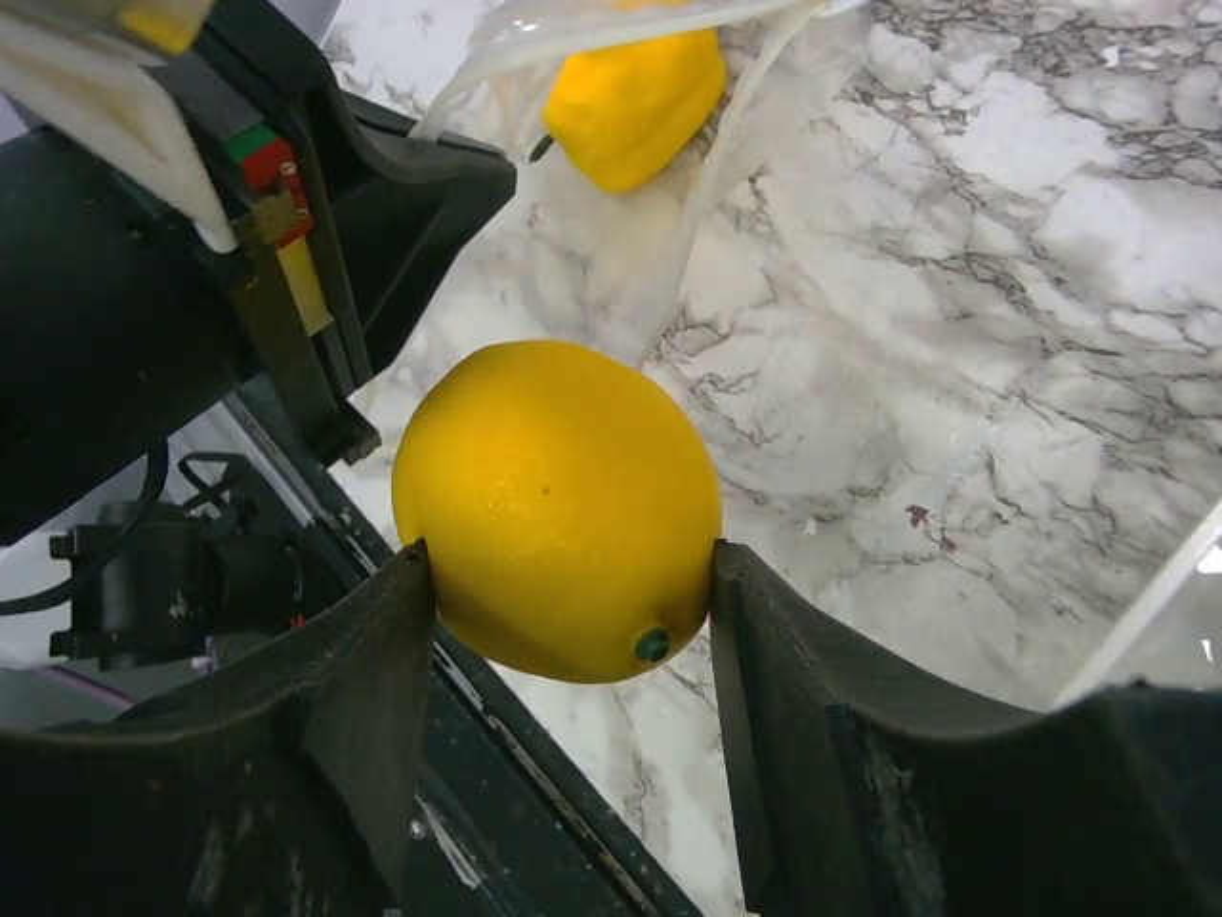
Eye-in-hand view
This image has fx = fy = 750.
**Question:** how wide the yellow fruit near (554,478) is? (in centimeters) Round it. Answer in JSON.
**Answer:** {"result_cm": 6}

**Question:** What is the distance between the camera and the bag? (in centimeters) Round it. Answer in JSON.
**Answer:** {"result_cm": 36}

